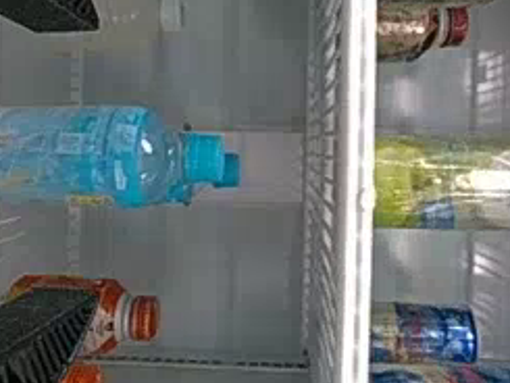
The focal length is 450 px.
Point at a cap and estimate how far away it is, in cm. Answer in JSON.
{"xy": [205, 144], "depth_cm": 28.3}
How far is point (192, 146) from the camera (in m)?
0.28
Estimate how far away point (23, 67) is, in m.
0.48
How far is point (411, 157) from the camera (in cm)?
26.0
